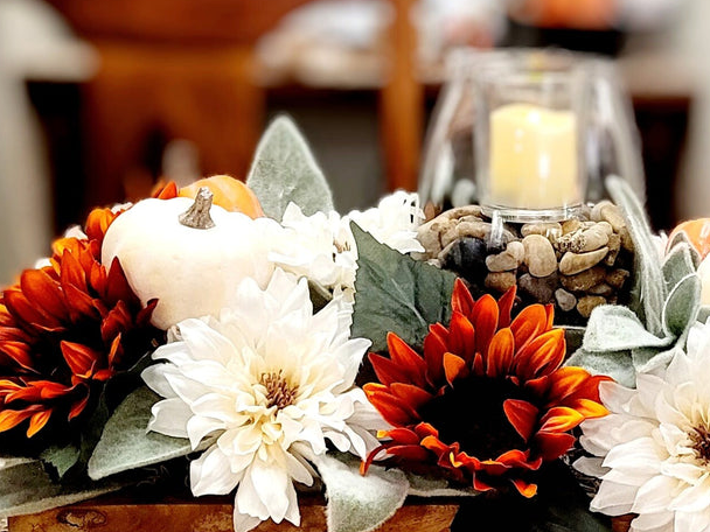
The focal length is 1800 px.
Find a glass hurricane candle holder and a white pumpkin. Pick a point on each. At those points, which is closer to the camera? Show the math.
Glass hurricane candle holder: at (529, 134), depth ≈ 104.8 cm
White pumpkin: at (187, 256), depth ≈ 78.1 cm
Compare the depths: 78.1 < 104.8
Closer to the camera: white pumpkin
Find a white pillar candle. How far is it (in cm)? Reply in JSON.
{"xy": [533, 158], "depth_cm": 105.2}
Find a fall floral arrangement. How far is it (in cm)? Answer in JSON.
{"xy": [541, 397], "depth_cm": 74.0}
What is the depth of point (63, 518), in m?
0.759
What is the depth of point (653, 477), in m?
0.737
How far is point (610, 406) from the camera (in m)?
0.758
